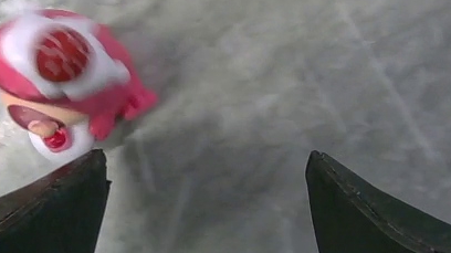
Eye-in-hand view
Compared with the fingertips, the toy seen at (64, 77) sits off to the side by 0.036 m left.
